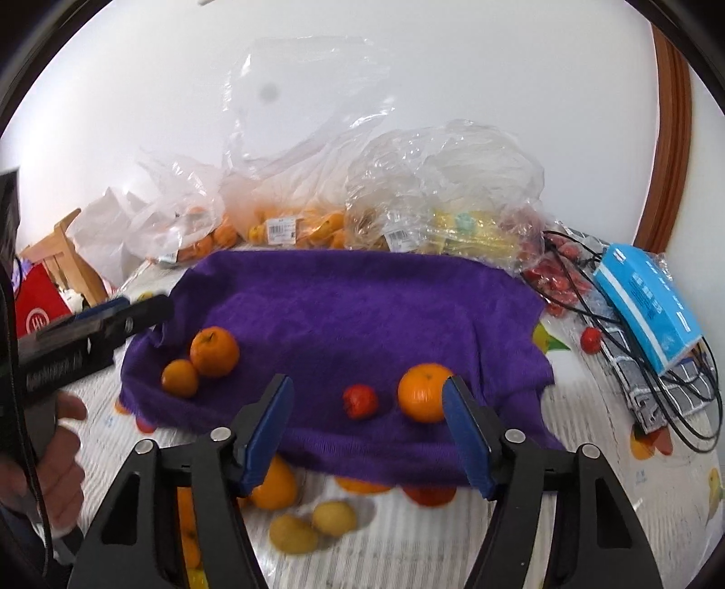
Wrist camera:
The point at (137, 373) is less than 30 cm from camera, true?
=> Yes.
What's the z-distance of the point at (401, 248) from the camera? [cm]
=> 31.5
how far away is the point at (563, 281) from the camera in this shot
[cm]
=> 25.7
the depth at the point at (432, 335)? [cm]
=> 24.4
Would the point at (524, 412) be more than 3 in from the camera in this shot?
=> Yes.
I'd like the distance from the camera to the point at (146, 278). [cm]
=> 35.3
